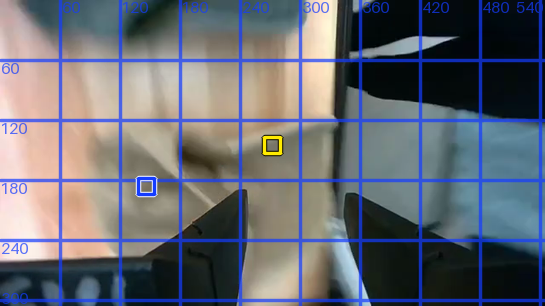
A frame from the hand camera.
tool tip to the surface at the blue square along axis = 102 mm.
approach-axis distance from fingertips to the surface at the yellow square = 173 mm.
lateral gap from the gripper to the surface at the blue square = Left 114 mm.
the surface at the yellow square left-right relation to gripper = Left.
